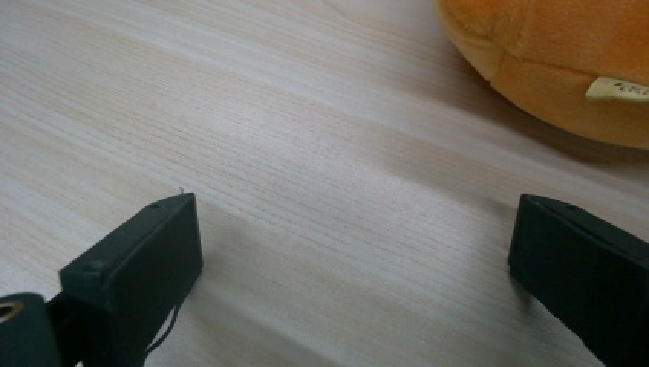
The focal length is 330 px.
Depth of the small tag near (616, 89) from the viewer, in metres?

Somewhere near 0.075 m.

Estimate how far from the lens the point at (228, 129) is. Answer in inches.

I'd say 4.8 in.

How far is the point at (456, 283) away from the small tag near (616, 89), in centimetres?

roughly 6.2 cm

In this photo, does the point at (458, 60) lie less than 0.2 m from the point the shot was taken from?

Yes.

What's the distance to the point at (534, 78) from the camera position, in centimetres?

9.1 cm from the camera.

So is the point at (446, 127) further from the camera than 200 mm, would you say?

No.

